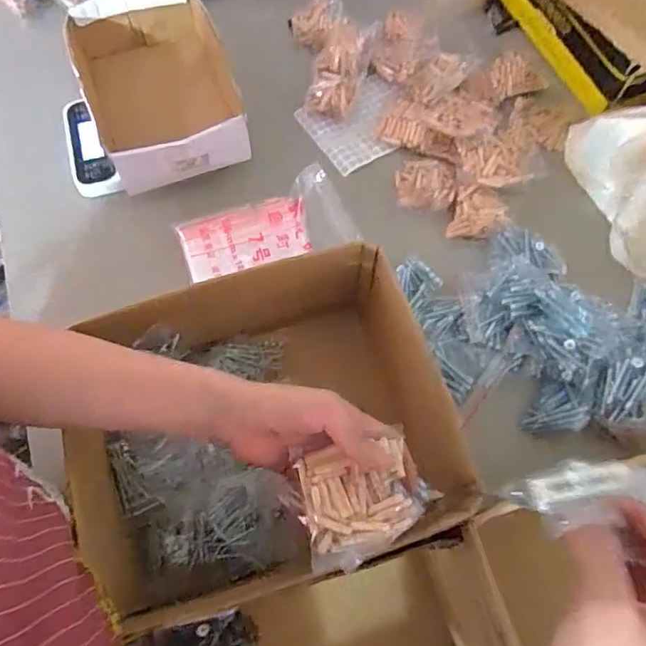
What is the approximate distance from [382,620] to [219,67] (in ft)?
2.34

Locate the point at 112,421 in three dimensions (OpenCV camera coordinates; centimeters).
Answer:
(-16.0, 7.5, 39.5)

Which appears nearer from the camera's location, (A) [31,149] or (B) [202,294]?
(B) [202,294]

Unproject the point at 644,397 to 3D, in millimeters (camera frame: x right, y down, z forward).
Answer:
(319, 74, 538)

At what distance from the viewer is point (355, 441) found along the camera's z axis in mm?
385

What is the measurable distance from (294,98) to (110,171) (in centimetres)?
27.7

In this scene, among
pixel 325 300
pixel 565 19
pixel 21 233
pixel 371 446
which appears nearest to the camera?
pixel 371 446

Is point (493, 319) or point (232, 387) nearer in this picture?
point (232, 387)

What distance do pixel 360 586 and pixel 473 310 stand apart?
1.015 ft

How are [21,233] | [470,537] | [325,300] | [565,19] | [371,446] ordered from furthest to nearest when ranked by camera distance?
[565,19], [21,233], [325,300], [470,537], [371,446]

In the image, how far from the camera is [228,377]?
1.311 feet

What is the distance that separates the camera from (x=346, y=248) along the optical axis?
50.1 centimetres

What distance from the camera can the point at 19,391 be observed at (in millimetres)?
374

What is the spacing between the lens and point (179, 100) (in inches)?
30.01

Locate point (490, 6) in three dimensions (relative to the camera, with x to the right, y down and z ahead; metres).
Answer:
(0.252, -0.477, 0.825)

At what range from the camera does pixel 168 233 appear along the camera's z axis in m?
0.65

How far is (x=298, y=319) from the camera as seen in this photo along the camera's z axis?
578mm

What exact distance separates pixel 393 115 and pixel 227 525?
539mm

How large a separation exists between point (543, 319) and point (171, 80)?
58.4 centimetres

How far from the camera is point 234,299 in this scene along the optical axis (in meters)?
0.51

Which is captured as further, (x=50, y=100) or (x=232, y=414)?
(x=50, y=100)

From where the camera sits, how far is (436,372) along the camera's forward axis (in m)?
0.49

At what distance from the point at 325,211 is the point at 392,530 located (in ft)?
1.37
